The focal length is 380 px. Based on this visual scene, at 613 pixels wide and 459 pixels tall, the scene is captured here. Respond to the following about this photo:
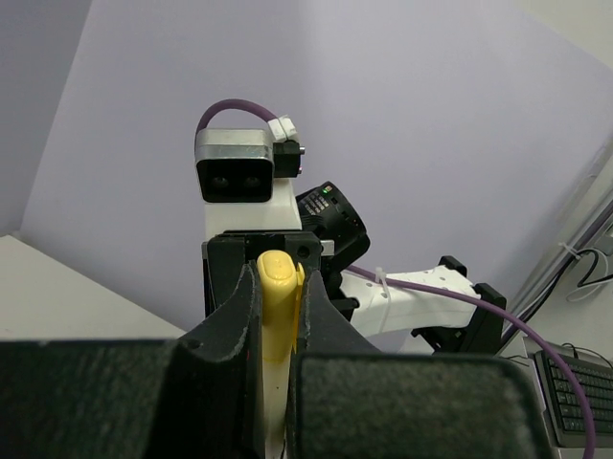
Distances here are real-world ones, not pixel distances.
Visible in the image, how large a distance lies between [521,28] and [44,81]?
85.6 centimetres

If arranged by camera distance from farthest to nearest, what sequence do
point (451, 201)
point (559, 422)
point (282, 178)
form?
point (451, 201) → point (559, 422) → point (282, 178)

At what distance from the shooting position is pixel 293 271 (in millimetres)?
133

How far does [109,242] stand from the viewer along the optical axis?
0.828 m

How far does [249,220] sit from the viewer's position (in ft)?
0.768

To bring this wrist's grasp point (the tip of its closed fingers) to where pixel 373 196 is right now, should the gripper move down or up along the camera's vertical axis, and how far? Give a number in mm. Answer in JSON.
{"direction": "up", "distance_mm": 87}

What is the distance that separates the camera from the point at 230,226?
0.763ft

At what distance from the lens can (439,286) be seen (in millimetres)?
424

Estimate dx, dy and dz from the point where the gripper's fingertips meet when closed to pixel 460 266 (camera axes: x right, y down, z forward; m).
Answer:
(0.200, 0.025, 0.317)

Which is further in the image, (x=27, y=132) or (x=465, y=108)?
(x=27, y=132)

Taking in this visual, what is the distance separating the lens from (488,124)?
67.0 cm

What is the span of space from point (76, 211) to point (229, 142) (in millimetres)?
772

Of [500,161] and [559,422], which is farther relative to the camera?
[500,161]

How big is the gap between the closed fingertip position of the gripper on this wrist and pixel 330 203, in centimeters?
16.4

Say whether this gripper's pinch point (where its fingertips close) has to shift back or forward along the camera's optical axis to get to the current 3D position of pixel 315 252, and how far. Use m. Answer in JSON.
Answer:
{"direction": "forward", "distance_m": 0.065}

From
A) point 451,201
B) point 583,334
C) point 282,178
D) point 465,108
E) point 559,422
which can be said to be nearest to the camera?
point 282,178

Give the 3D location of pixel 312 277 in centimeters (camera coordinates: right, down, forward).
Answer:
(0.3, 1.6, 12.8)

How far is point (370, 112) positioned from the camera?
2.250 ft

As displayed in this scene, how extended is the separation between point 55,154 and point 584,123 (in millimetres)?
1036

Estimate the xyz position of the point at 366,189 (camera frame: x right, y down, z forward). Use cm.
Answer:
(11.9, -8.2, 72.7)

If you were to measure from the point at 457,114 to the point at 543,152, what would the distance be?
17.3 cm

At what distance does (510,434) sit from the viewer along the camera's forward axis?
0.030 m

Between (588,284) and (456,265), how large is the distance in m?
0.221

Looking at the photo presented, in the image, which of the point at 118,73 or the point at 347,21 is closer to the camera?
the point at 347,21

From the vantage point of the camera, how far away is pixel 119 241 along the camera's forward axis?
0.825m

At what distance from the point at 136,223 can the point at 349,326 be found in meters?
0.812

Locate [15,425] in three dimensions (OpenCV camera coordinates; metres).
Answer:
(-0.024, 0.016, 0.031)
